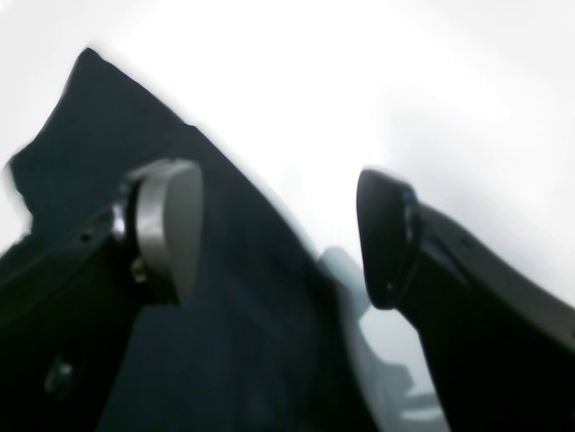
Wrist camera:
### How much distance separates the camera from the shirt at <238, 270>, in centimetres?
20.0 centimetres

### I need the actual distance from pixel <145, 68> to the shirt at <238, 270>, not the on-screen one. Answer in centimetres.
20.6 centimetres

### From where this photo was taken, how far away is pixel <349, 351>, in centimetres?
18.0 centimetres

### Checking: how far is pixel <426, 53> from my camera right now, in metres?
0.200 metres

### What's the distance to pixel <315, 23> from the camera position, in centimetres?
23.1 centimetres

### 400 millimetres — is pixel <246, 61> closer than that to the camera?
Yes

